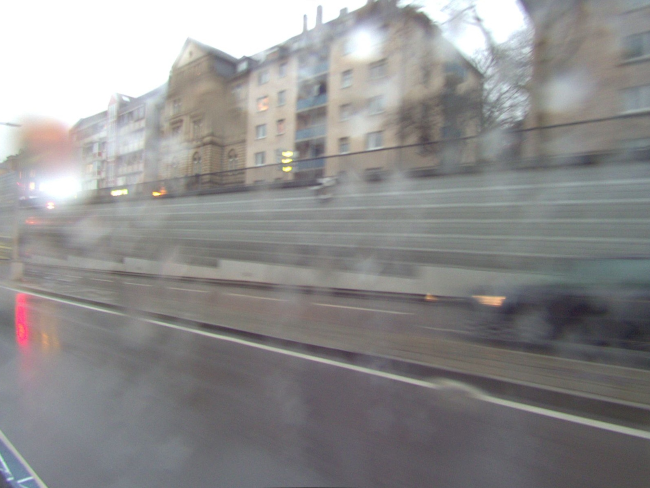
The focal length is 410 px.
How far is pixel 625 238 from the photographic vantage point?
1084 cm

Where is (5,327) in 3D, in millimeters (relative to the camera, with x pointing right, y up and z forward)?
(-6308, -1598, 7826)

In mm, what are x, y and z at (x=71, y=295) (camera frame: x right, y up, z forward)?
(-7832, -1566, 12331)

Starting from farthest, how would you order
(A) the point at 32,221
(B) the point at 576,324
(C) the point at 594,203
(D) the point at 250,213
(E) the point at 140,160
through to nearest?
(E) the point at 140,160 > (A) the point at 32,221 > (D) the point at 250,213 > (C) the point at 594,203 > (B) the point at 576,324

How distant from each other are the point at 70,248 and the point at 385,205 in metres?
34.1

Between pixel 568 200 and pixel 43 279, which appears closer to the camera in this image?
pixel 568 200

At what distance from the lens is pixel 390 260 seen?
15.3 metres

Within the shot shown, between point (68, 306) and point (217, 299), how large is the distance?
11.6m

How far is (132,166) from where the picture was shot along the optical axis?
57870 millimetres

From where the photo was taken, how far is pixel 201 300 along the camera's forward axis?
23244 millimetres

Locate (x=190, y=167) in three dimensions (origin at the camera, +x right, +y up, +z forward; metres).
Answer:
(-16.20, 8.98, 48.53)

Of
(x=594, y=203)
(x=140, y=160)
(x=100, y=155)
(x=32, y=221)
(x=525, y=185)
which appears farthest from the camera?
(x=100, y=155)

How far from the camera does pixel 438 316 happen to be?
45.9ft

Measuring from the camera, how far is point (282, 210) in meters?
19.1

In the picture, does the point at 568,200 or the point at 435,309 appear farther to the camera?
the point at 435,309

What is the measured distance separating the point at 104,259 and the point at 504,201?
30527 mm

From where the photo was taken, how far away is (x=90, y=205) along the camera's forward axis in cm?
3403

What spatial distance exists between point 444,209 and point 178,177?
44.0m

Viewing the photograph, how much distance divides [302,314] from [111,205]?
71.4 ft

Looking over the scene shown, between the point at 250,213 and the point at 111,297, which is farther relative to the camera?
the point at 250,213

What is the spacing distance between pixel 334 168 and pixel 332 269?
66.6ft

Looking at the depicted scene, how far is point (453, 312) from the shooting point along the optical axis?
13.6 meters

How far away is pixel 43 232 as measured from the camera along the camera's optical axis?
4246 centimetres
